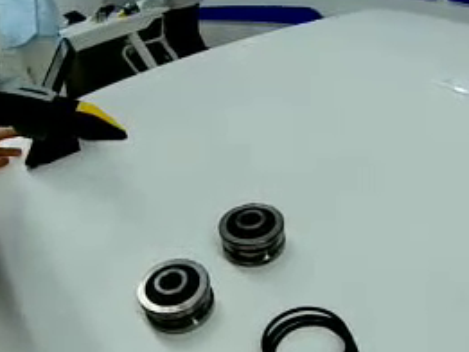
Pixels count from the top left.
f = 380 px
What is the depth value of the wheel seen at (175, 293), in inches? approximately 7.8 in
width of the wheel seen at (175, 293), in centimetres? approximately 4.0 cm
